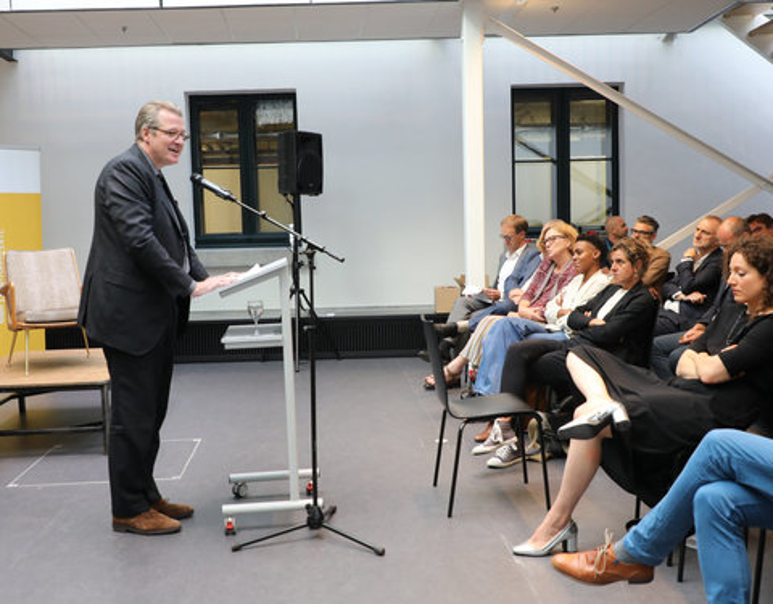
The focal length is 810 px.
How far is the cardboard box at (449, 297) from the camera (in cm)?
745.3
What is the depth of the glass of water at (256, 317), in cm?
380.4
